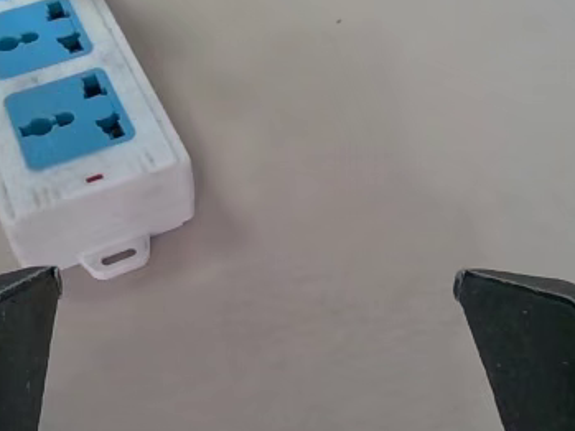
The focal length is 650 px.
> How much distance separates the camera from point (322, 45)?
I'd estimate 276 millimetres.
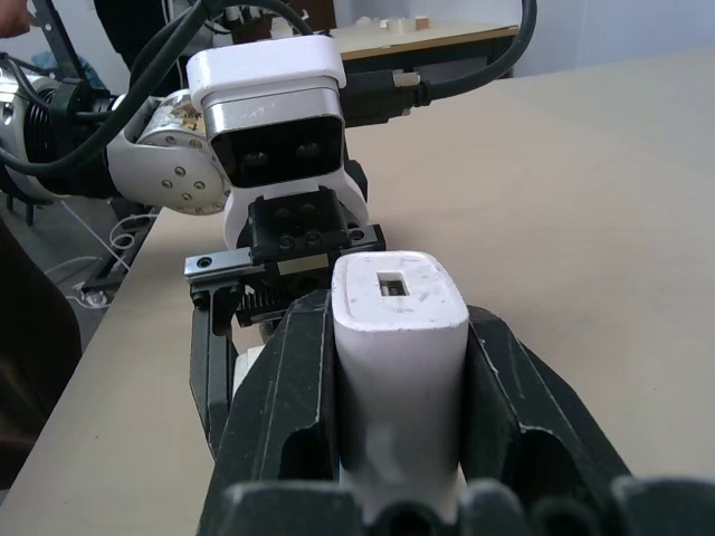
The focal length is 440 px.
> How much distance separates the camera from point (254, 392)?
I'd estimate 63 millimetres.
